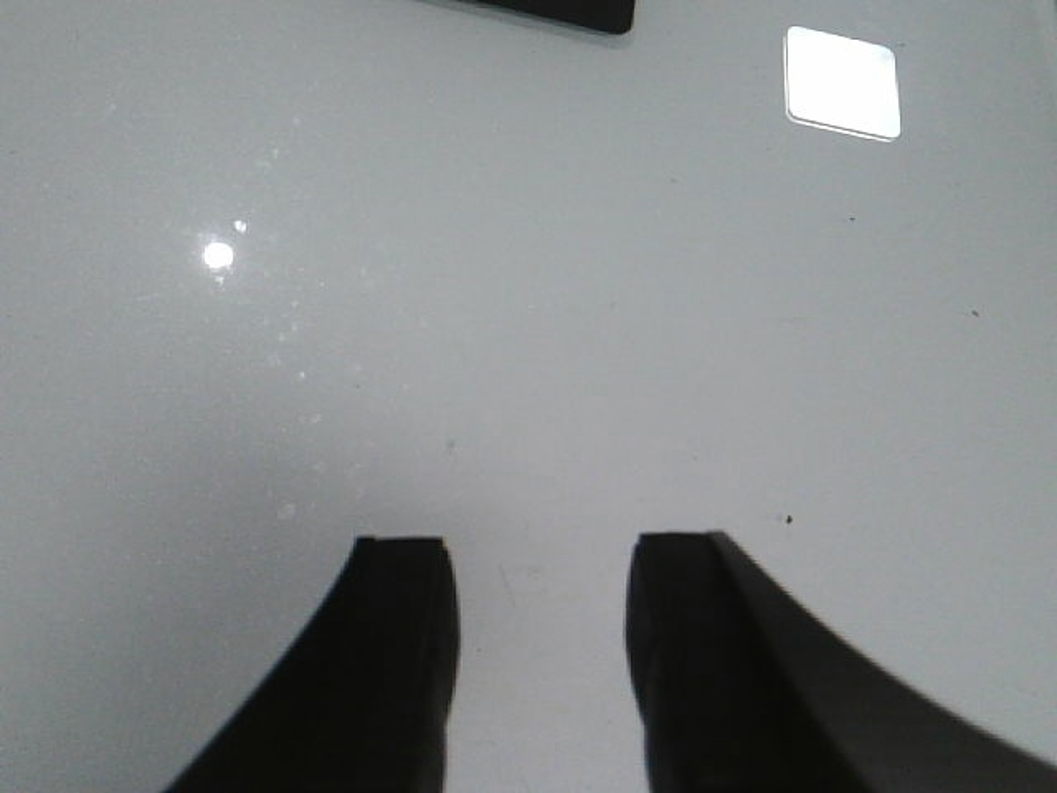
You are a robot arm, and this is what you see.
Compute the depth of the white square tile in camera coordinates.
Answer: 47 centimetres.
